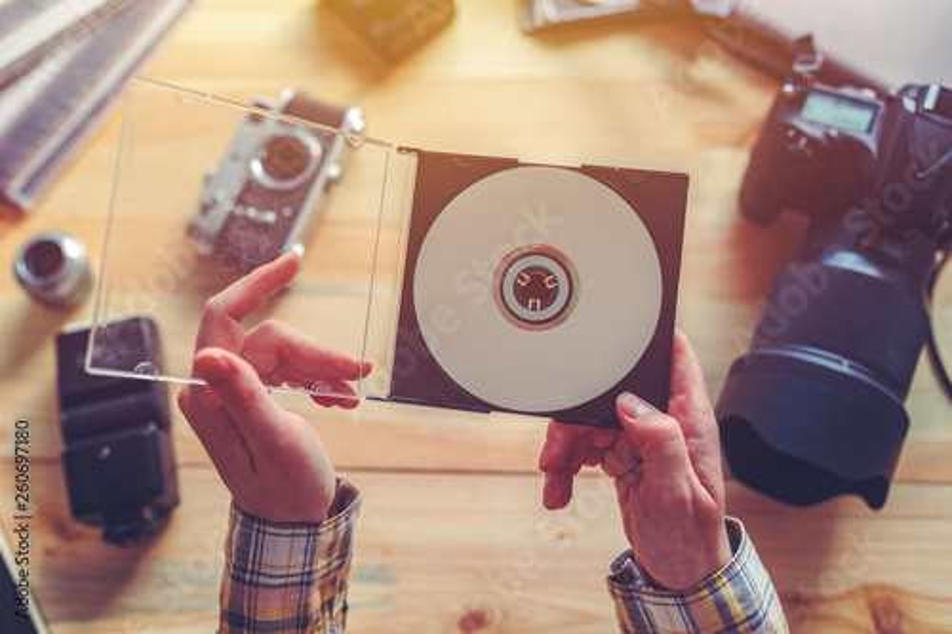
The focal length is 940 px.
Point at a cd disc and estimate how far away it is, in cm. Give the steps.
Pixel: (537, 288)
Endpoints: (421, 330), (654, 248)
Size in the image = √((654 - 421)² + (330 - 248)²) = 247 px
Actual size ≈ 11.1 cm
Depth = focal length × actual size / size in the image = 940 × 11.1 / 247 = 42.2 cm
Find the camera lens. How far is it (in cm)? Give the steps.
Pixel: (827, 379)
Endpoints: (781, 499), (909, 238)
Size in the image = √((909 - 781)² + (499 - 238)²) = 291 px
Actual size ≈ 13.9 cm
Depth = focal length × actual size / size in the image = 940 × 13.9 / 291 = 44.9 cm
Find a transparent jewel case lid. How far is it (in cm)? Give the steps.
Pixel: (242, 223)
Endpoints: (109, 223), (402, 235)
Size in the image = √((402 - 109)² + (235 - 223)²) = 293 px
Actual size ≈ 16.0 cm
Depth = focal length × actual size / size in the image = 940 × 16.0 / 293 = 51.3 cm
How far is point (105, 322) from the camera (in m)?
0.47
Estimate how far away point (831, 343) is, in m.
0.45
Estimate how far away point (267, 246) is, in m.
0.49
